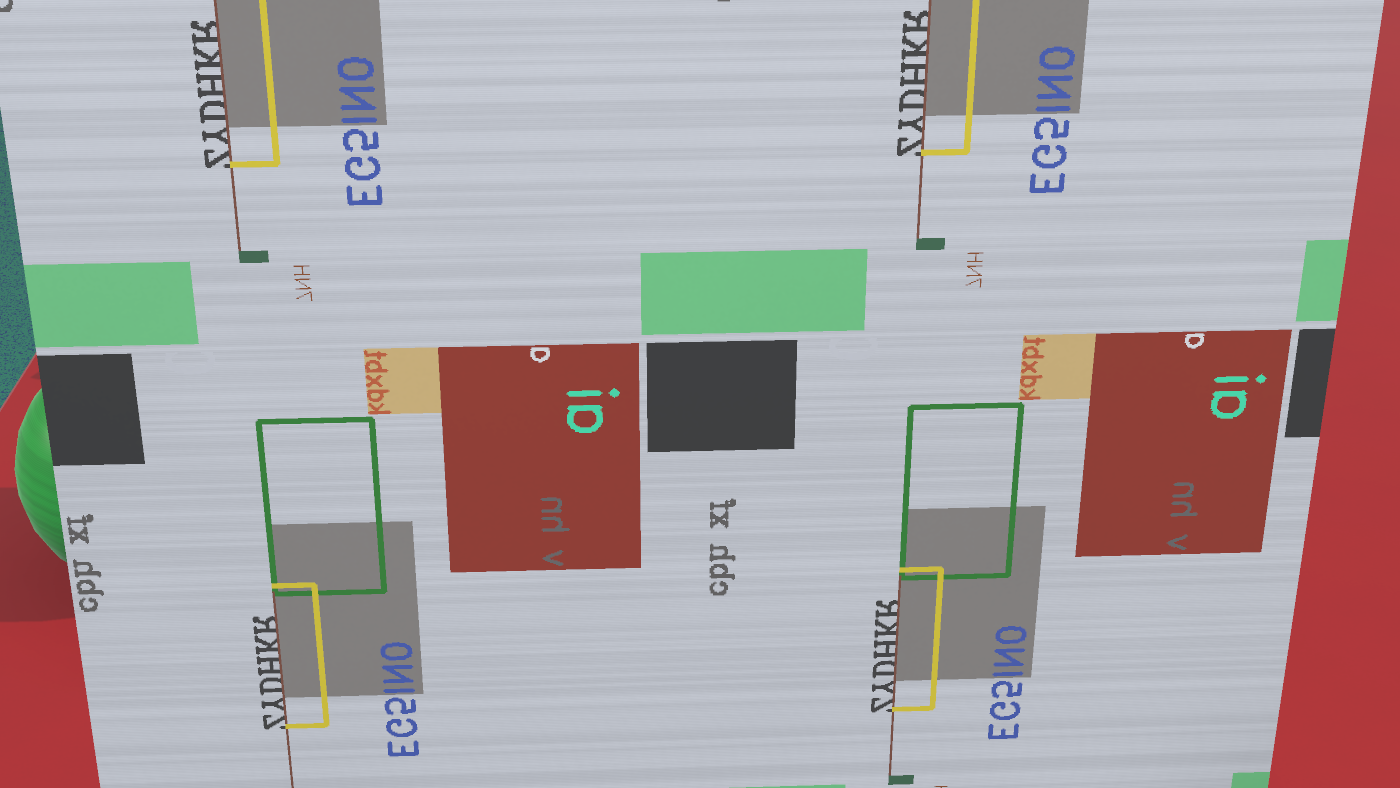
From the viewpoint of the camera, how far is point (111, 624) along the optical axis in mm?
391

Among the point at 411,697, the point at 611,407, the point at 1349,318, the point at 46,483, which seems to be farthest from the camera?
the point at 1349,318

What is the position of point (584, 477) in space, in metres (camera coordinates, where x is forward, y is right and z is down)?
(0.382, -0.018, 0.013)

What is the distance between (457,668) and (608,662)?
0.025 meters

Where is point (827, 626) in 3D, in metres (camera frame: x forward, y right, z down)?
(0.398, 0.021, 0.039)

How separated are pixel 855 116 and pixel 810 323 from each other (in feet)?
0.114

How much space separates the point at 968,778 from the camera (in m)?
0.415

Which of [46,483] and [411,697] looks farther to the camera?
[46,483]

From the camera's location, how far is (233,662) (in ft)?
1.298

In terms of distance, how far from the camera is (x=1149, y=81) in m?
0.354

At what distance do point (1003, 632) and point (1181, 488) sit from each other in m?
0.039

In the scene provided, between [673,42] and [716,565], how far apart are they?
0.296ft

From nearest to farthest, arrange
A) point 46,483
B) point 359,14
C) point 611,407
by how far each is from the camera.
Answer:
point 359,14, point 611,407, point 46,483

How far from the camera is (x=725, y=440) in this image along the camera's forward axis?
38.0 centimetres

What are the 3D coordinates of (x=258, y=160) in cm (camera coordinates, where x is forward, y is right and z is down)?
(35.3, -6.5, -3.4)

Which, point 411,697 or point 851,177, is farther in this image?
point 411,697

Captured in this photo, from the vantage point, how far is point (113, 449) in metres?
0.375

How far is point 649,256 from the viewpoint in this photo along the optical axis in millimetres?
364

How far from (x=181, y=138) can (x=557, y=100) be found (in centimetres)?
5.5

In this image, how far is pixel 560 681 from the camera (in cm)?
40.1

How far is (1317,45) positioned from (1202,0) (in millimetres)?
19

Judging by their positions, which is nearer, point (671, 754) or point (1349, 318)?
point (671, 754)

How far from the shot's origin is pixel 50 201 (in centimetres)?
35.4
